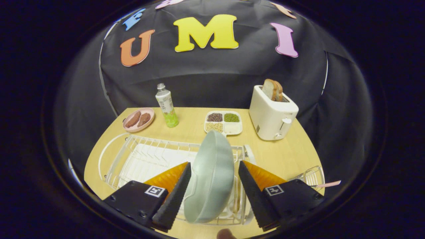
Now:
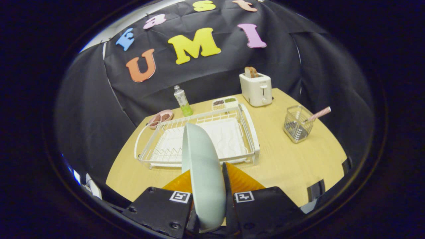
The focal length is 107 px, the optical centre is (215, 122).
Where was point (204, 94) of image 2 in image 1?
[200, 97]
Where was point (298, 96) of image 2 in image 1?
[307, 121]
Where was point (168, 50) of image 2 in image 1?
[170, 33]
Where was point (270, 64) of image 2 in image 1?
[292, 79]
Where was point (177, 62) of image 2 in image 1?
[176, 49]
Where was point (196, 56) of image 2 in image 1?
[202, 46]
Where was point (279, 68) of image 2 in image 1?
[299, 86]
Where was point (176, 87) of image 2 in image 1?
[160, 86]
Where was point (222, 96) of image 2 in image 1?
[223, 106]
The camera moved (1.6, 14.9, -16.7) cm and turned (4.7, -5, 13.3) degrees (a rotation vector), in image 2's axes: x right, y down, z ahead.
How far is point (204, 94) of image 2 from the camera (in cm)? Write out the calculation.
In image 1: (200, 97)
Lens distortion: too large to triangulate
Estimated depth ≈ 81.4 cm
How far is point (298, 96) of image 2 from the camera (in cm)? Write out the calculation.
In image 1: (307, 121)
Lens distortion: too large to triangulate
Estimated depth ≈ 79.8 cm
